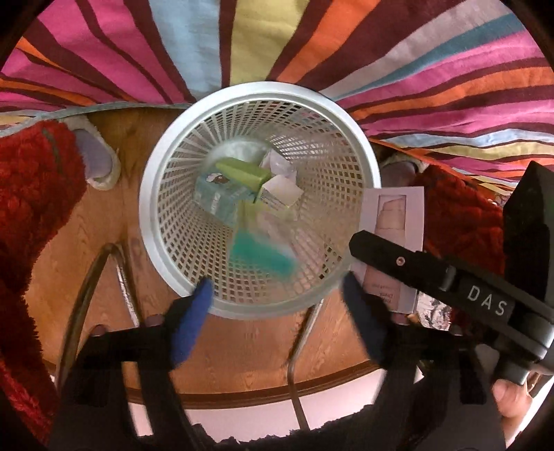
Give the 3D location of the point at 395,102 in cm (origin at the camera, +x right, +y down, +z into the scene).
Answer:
(10.0, -10.3, 13.6)

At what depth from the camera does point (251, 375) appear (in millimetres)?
637

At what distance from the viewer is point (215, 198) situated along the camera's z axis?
1.006ft

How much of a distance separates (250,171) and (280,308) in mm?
205

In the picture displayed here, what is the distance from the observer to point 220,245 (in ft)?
1.05

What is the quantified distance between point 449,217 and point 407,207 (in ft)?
0.73

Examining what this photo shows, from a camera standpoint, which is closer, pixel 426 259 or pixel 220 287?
pixel 426 259

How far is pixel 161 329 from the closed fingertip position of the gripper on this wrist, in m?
0.08

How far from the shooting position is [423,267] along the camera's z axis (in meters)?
0.08

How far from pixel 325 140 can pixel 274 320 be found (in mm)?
496

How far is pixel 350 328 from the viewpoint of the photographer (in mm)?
675

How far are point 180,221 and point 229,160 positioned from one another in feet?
0.51

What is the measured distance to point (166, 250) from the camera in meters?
0.19

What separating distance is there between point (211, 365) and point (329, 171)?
0.68m

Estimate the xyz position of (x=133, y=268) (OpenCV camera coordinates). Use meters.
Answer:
(-0.330, 0.099, 0.402)

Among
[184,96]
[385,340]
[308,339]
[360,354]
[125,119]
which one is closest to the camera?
[385,340]

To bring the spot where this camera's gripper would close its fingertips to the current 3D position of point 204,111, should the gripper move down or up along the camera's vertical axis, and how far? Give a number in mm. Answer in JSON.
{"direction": "up", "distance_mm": 127}

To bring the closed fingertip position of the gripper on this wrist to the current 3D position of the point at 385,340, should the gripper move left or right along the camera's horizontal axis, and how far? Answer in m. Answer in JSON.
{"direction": "right", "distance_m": 0.043}

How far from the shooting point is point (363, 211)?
0.14 m

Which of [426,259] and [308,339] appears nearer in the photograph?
[426,259]

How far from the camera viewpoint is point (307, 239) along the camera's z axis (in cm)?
32.2

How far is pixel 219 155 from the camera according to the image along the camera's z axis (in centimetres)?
36.0

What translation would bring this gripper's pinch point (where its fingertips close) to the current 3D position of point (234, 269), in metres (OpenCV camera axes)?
(-0.058, 0.026, 0.158)

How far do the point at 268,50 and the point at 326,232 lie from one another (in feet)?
0.80

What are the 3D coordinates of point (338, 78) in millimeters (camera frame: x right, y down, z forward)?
(45, -106, 122)

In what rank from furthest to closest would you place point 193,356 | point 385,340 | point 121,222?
point 193,356, point 121,222, point 385,340
